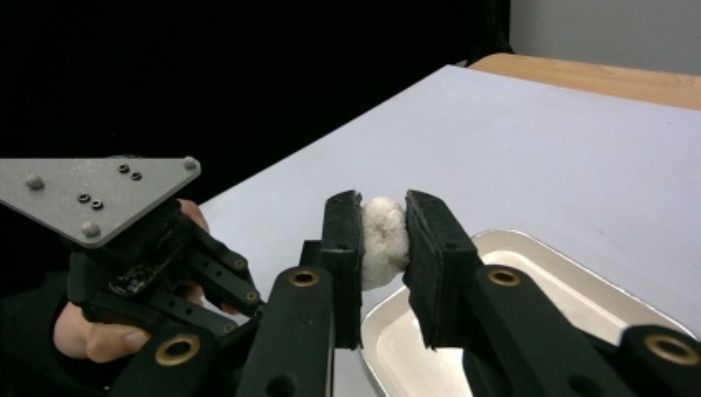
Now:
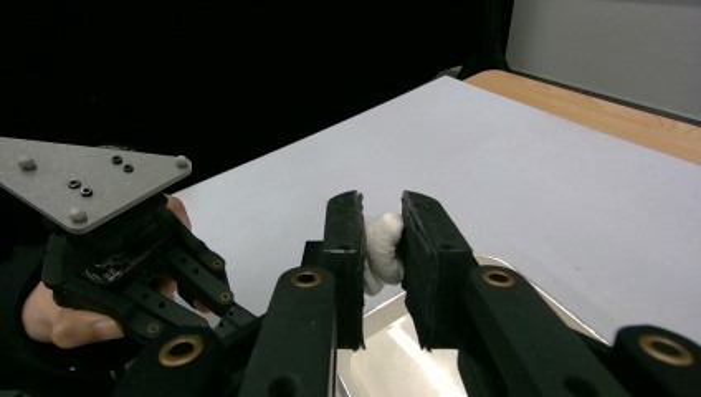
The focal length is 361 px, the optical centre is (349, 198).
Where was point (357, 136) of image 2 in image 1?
[366, 133]
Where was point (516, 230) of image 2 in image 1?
[534, 202]
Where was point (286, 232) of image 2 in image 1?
[305, 231]
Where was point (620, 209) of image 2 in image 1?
[641, 168]
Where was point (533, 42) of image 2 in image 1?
[537, 25]
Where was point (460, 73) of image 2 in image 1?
[465, 64]
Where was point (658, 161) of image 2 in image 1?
[677, 116]
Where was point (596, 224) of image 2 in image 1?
[616, 186]
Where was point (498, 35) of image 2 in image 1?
[500, 23]
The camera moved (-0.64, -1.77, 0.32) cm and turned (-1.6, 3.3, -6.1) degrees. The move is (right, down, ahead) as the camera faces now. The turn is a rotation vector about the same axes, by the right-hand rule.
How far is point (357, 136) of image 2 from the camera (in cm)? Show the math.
In image 1: (366, 133)
Lens distortion: small
Without the rotation = (366, 133) rotated by (1.6, -3.3, 6.1) degrees = (353, 124)
Disparity in y = 124 - 136 = -12 px
Pixels from centre = 124 - 198 = -74 px
Depth = (focal length * move down - pixels from centre * move ahead) / disparity = (361 * (-1.77) - (-74) * 0.32) / (-12) = (-638.97 - (-23.68)) / (-12) = -615.29 / (-12) = 51.3 cm
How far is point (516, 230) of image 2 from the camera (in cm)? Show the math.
In image 1: (534, 202)
Lens distortion: small
Without the rotation = (534, 202) rotated by (1.6, -3.3, 6.1) degrees = (508, 210)
Disparity in y = 210 - 230 = -20 px
Pixels from centre = 210 - 198 = 12 px
Depth = (focal length * move down - pixels from centre * move ahead) / disparity = (361 * (-1.77) - 12 * 0.32) / (-20) = (-638.97 - 3.84) / (-20) = -642.81 / (-20) = 32.1 cm
